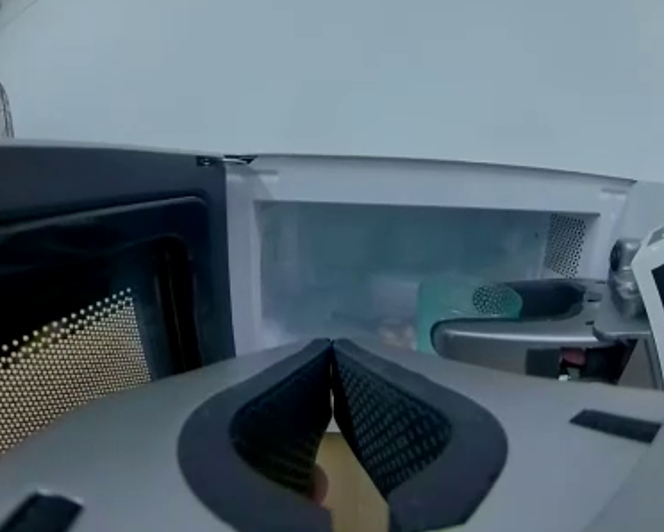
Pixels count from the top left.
Depth reading at the spot at pixel 422,179 in m? Just the number.
Answer:
0.158
I wonder if the spot at pixel 161,322 is further away from the camera than the cup seen at 450,311. (yes/no)
Answer:
no
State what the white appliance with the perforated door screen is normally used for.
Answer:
Heating food and drinks.
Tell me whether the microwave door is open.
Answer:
Yes, the microwave door is open.
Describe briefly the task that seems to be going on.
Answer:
Placing or retrieving a cup in a microwave.
